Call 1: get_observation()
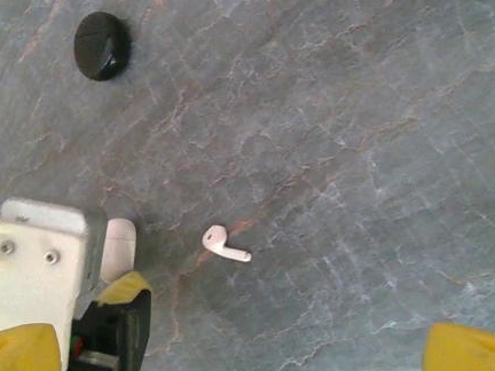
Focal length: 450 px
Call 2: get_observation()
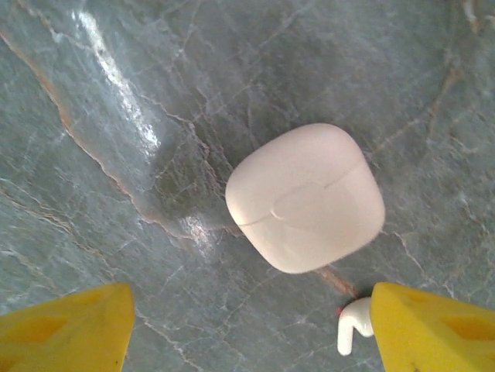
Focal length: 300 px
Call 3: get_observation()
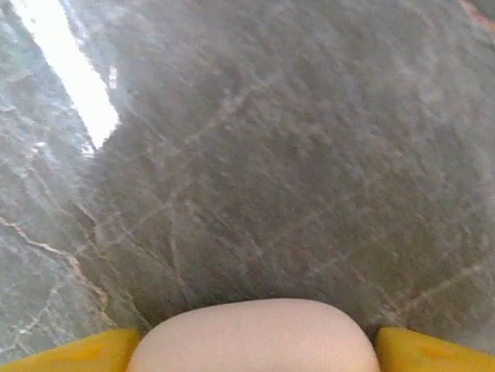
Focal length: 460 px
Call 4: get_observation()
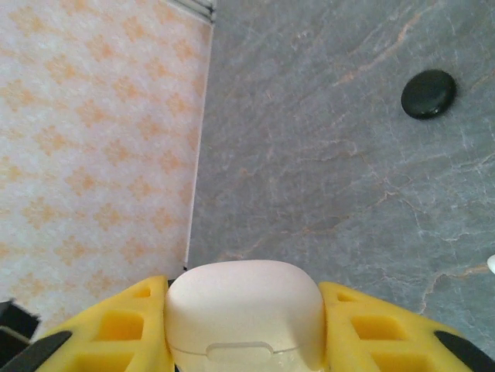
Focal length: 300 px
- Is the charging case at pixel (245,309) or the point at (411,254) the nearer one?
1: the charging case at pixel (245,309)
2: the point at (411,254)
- 1
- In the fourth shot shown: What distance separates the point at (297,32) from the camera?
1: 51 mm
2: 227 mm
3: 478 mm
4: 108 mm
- 3
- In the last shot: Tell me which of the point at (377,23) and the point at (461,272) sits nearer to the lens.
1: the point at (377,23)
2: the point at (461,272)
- 2
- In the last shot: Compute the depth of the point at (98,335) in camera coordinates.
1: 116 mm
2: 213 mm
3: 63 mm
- 3
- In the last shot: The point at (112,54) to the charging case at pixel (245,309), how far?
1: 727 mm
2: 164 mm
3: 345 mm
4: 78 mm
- 1
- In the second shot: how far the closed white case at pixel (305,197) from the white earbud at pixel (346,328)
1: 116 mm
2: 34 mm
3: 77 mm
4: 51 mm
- 3
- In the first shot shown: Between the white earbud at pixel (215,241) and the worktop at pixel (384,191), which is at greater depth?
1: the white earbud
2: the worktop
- 1
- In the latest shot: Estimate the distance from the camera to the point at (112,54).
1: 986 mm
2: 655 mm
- 2
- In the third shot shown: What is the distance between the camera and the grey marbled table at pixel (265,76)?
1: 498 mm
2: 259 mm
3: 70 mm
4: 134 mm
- 3
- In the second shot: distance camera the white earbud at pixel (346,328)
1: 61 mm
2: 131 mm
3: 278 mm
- 2
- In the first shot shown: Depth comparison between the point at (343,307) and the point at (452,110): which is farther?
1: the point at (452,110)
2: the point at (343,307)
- 2
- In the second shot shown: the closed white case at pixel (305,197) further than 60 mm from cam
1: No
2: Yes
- 2
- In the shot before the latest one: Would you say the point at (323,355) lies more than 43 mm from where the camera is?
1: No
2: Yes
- 2
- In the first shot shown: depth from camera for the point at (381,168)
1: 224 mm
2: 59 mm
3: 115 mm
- 1
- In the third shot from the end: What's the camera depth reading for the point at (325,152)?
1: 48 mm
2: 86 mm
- 2
